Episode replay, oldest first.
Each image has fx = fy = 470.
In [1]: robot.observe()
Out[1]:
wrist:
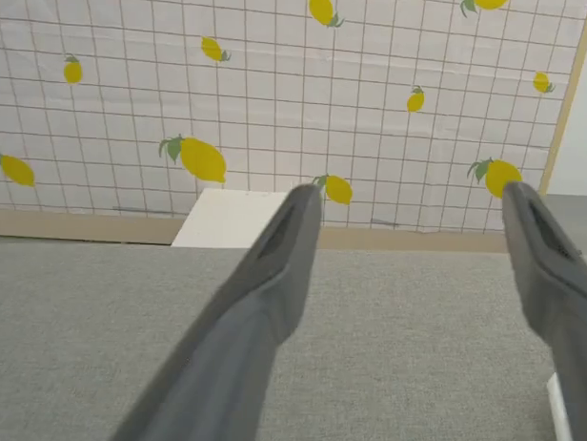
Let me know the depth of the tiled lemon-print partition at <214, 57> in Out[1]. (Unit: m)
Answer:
0.805
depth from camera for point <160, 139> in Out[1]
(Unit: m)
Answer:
0.902
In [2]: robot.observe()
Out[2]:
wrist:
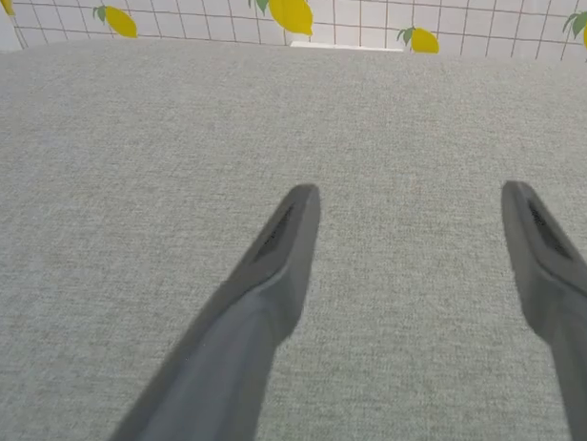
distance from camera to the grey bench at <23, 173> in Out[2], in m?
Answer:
0.275
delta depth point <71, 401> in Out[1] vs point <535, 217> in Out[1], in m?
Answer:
0.217
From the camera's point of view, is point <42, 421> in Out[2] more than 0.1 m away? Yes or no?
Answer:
Yes
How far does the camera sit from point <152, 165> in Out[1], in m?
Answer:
0.933
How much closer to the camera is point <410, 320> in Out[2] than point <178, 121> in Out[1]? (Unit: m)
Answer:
0.700
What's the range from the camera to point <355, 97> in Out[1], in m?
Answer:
0.819
